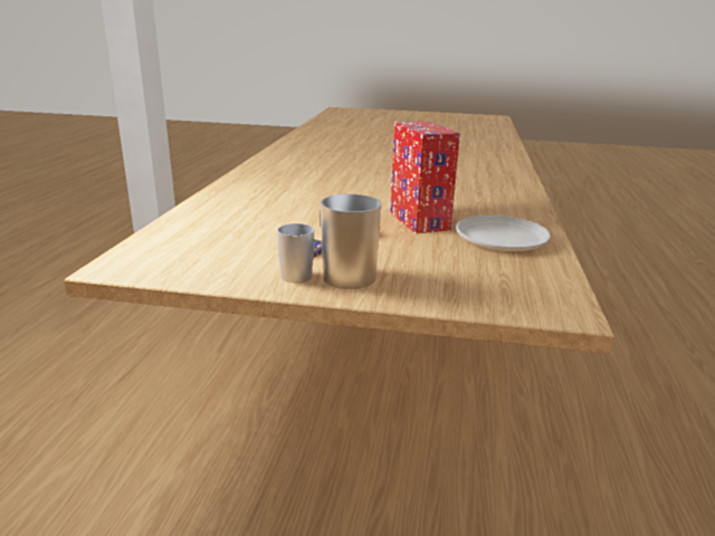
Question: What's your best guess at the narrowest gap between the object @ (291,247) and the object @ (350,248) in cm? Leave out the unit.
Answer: 1

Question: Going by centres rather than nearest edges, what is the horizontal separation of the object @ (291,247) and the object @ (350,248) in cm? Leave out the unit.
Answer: 8

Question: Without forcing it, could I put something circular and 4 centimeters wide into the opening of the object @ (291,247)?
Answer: Yes.

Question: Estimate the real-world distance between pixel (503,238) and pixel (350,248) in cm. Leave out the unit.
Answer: 38

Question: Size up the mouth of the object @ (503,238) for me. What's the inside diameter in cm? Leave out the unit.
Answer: 17

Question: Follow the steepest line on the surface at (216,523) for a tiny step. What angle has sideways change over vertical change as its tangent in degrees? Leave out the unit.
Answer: 90

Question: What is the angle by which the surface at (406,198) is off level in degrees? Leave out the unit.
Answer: 90

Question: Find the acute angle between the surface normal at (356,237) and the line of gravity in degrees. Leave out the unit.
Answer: 89

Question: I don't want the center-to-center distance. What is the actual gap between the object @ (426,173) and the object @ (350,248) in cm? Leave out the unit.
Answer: 20

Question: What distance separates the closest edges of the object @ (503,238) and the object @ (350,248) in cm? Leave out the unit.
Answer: 22

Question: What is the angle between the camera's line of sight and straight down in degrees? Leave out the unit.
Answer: 66

